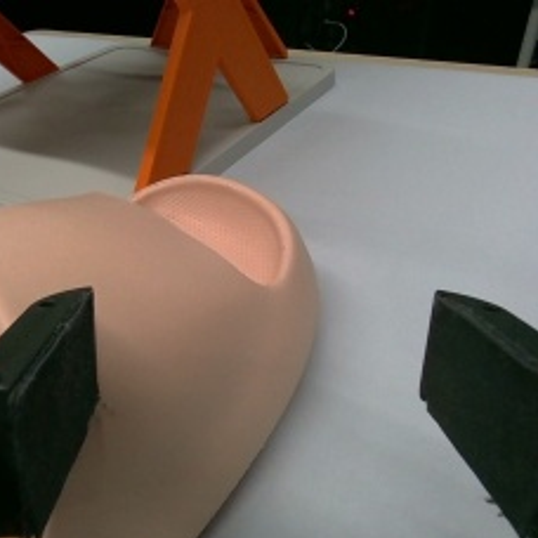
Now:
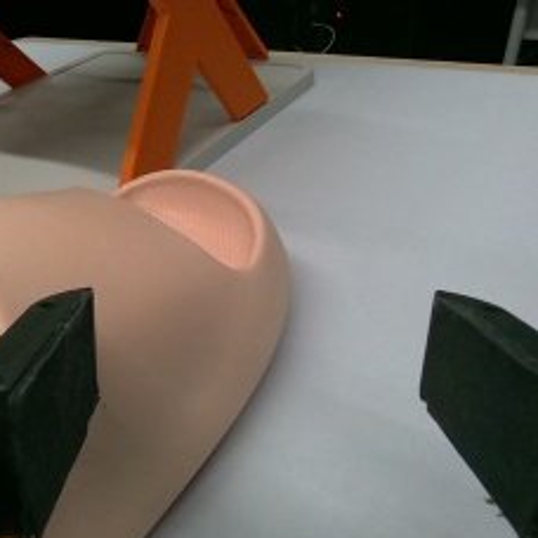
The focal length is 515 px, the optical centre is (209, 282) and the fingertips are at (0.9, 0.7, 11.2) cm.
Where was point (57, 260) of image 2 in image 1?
[72, 272]
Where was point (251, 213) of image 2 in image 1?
[278, 223]
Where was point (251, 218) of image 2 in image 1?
[278, 228]
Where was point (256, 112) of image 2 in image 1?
[276, 112]
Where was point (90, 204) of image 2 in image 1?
[107, 211]
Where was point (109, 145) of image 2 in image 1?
[126, 144]
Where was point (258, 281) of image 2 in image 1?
[287, 298]
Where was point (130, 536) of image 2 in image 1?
out of view
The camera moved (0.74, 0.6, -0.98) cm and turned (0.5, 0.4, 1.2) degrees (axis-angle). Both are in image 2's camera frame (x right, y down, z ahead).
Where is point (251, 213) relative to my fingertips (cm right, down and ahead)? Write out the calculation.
In image 1: (278, 223)
Lens distortion: small
Corrected for the turn = (278, 223) rotated by (-0.5, -0.4, -1.2) degrees = (273, 226)
Shift in x = 273 - 251 = 22 px
Pixels from centre = 273 - 209 = 64 px
Depth = (focal length * move right - pixels from centre * move ahead) / shift = (515 * 0.74 - 64 * (-0.98)) / 22 = (381.1 - (-62.72)) / 22 = 443.82 / 22 = 20.2 cm
Right of the camera = (x - centre x) * depth / focal length = (251 - 209) * 20.2 / 515 = 1.6 cm
Down from the camera = (y - centre y) * depth / focal length = (213 - 282) * 20.2 / 515 = -2.7 cm
From the fingertips = (right, down, depth) - fingertips = (1.6, -2.7, 20.2) - (0.9, 0.7, 11.2) = (0.7, -3.4, 9.0) cm
Would closing now pinch that exact spot? no
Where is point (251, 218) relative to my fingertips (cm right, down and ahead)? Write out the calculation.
In image 1: (278, 228)
Lens distortion: small
Corrected for the turn = (278, 228) rotated by (-0.5, -0.4, -1.2) degrees = (273, 231)
Shift in x = 273 - 251 = 22 px
Pixels from centre = 273 - 209 = 64 px
Depth = (focal length * move right - pixels from centre * move ahead) / shift = (515 * 0.74 - 64 * (-0.98)) / 22 = (381.1 - (-62.72)) / 22 = 443.82 / 22 = 20.2 cm
Right of the camera = (x - centre x) * depth / focal length = (251 - 209) * 20.2 / 515 = 1.6 cm
Down from the camera = (y - centre y) * depth / focal length = (218 - 282) * 20.2 / 515 = -2.5 cm
From the fingertips = (right, down, depth) - fingertips = (1.6, -2.5, 20.2) - (0.9, 0.7, 11.2) = (0.7, -3.2, 9.0) cm
Would closing now pinch that exact spot? no
